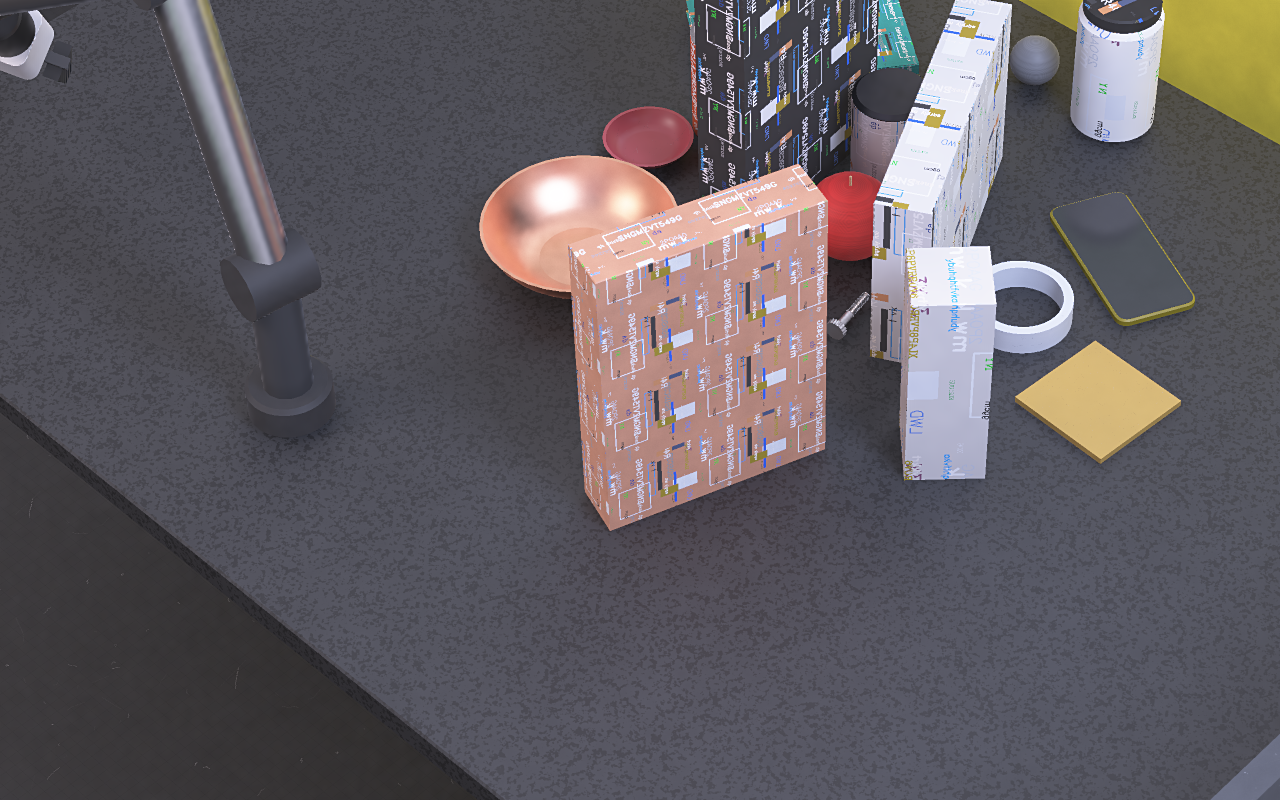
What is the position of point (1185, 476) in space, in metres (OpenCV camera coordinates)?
(0.464, 0.065, 2.699)

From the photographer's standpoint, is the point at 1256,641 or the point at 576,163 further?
the point at 576,163

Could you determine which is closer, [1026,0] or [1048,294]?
[1048,294]

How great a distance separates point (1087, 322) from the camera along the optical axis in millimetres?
2832

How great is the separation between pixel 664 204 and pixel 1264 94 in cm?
66.3

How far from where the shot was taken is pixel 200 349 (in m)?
2.846

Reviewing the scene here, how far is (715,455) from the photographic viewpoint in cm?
267.4

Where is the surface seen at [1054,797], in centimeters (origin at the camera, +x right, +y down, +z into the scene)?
(32.3, 30.9, 247.0)

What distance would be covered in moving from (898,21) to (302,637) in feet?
3.023

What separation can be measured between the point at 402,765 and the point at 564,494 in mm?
738

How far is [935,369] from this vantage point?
2.609 m

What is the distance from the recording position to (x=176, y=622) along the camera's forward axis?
3502 millimetres

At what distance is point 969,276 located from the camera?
8.457 ft

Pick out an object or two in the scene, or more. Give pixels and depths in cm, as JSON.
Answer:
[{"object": "phone", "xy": [1122, 259], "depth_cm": 287.5}]

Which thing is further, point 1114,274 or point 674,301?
point 1114,274

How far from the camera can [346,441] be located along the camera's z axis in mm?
2761

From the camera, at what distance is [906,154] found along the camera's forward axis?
2719 millimetres

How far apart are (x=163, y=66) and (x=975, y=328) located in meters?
0.960
